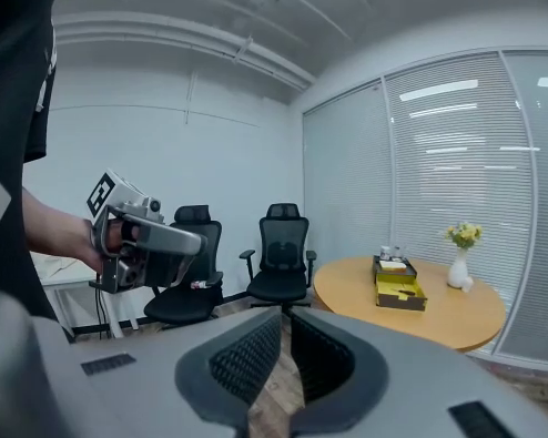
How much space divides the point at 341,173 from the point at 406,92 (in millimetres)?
1007

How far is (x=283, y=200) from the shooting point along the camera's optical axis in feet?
7.358

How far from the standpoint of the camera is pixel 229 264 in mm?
1890

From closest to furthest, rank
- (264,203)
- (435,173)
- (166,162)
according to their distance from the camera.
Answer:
(435,173)
(166,162)
(264,203)

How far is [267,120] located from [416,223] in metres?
2.099

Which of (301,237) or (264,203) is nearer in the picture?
(301,237)

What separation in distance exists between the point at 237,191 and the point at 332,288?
1543 millimetres

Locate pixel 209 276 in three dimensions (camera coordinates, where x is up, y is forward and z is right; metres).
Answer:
(-0.497, 1.379, -0.572)

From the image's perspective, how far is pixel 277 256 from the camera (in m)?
1.750

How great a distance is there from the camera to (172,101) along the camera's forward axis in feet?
4.855

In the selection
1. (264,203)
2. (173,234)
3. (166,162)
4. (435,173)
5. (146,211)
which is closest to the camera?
(173,234)

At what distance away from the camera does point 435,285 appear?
0.584 m

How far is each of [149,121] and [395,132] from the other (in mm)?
2327

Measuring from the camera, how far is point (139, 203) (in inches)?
8.37

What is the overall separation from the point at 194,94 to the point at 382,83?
1.952 m

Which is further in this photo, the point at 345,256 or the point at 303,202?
the point at 303,202

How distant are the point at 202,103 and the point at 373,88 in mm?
1813

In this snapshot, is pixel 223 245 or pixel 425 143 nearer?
pixel 425 143

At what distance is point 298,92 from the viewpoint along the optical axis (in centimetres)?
209.6

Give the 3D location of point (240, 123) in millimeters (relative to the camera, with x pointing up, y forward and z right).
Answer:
(1165, 1907, -425)

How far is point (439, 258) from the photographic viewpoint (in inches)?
35.53

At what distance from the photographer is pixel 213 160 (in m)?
1.770

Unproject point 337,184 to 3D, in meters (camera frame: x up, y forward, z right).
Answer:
(0.379, 1.721, 0.685)
